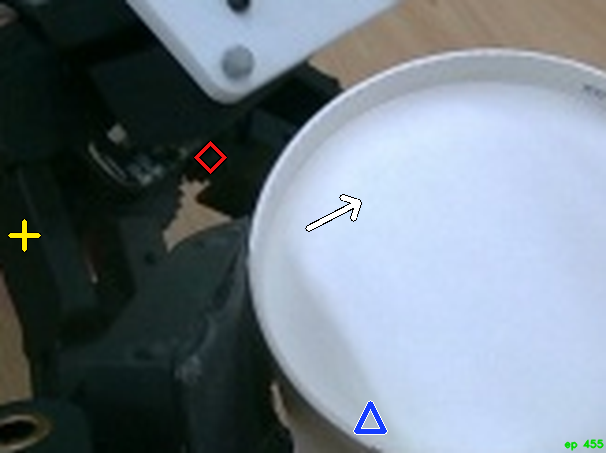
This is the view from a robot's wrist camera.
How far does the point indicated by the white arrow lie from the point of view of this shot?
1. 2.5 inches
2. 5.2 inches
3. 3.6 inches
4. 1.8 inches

3

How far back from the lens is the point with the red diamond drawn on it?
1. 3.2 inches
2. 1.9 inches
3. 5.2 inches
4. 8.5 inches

4

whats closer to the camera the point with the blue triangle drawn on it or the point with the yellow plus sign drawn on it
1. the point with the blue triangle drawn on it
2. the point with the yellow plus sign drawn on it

1

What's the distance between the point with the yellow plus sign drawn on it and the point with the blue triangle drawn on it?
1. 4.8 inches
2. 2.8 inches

1

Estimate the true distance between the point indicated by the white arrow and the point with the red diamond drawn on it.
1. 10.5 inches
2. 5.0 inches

2

